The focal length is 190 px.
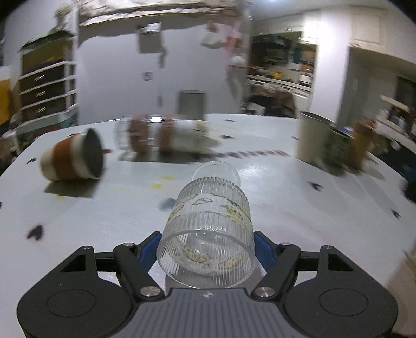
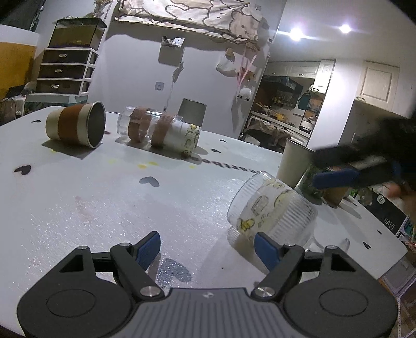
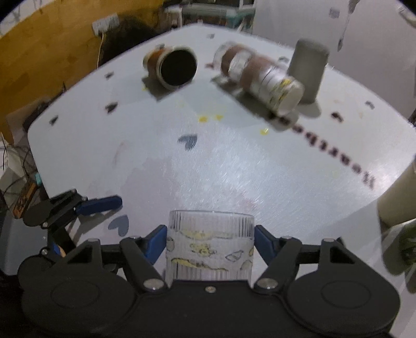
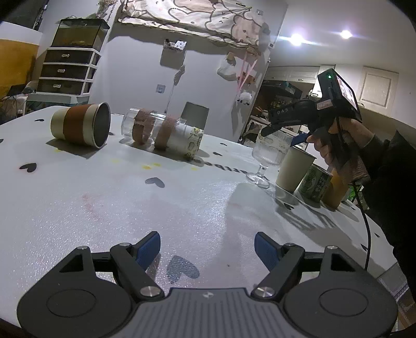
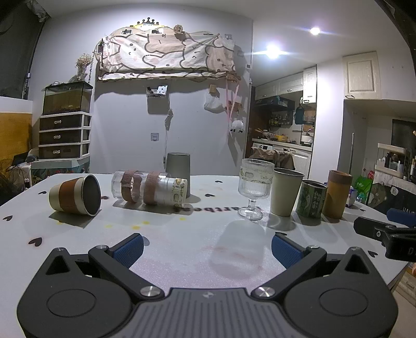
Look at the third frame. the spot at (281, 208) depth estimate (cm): 23.0
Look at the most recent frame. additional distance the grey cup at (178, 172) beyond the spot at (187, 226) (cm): 13.2
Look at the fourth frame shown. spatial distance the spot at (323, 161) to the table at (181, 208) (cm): 204.2
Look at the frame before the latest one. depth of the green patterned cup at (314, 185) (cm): 44.9
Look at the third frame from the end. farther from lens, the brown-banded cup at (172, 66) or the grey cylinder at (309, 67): brown-banded cup
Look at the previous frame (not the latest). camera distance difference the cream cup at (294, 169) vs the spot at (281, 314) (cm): 38.2
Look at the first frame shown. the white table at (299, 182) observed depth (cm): 32.6
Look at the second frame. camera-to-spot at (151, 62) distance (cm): 102.0
